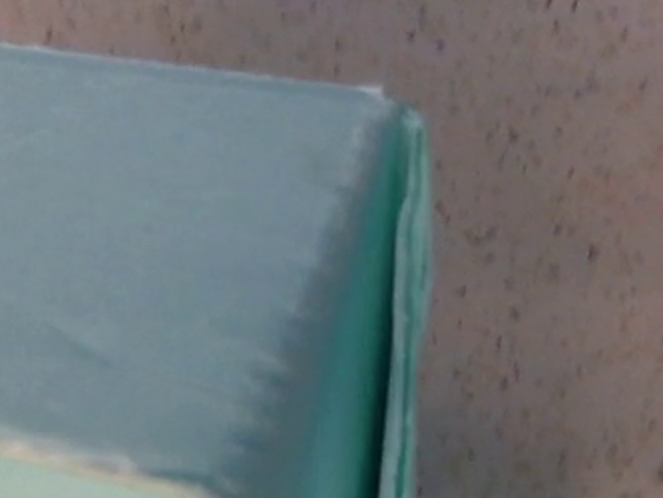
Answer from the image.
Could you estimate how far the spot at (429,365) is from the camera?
18.3 centimeters.
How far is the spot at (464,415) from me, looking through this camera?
17.8 centimeters.
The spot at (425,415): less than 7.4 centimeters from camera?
No.
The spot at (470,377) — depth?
18.0 centimeters.
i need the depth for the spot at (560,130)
19.4 centimeters.
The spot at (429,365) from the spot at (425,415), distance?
1.2 centimeters.
